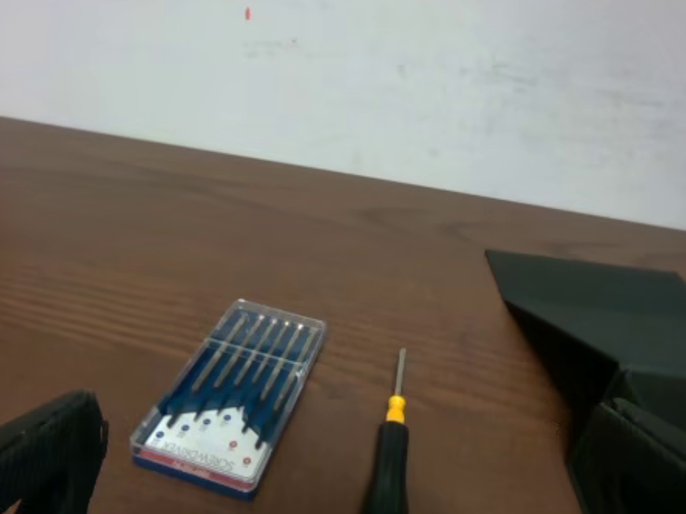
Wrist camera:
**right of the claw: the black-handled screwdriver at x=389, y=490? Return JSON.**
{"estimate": true}

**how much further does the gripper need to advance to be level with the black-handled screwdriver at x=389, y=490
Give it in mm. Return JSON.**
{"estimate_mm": 103}

